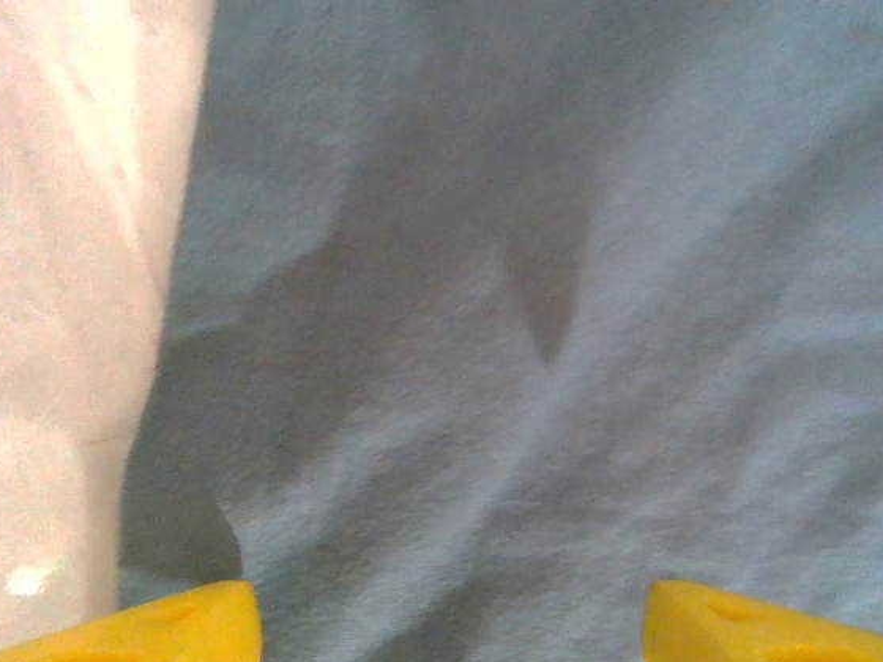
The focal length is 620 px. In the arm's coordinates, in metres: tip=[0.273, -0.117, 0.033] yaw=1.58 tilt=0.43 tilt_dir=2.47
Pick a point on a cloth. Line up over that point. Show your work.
Cloth: pixel (566, 295)
Where the gripper would land: (424, 569)
Gap right in the picture ≈ 0.025 m
Gap up in the picture ≈ 0.048 m
Picture right, in the arm's axes = (cos(yaw), sin(yaw)) = (cos(1.58), sin(1.58)) = (-0.009, 1.000)
Picture up, in the arm's axes = (-sin(yaw), cos(yaw)) = (-1.000, -0.009)
Move = gap right × picture right + gap up × picture up = 0.025 × (-0.009, 1.000) + 0.048 × (-1.000, -0.009) = (-0.048, 0.025) m
New position = tip + move = (0.273, -0.117) + (-0.048, 0.025) = (0.225, -0.092) m
Distance to move = √((-0.048)² + 0.025²) = 0.054 m
Lined up before moving (within 0.02 m)? 0.054 ≥ 0.02, so no
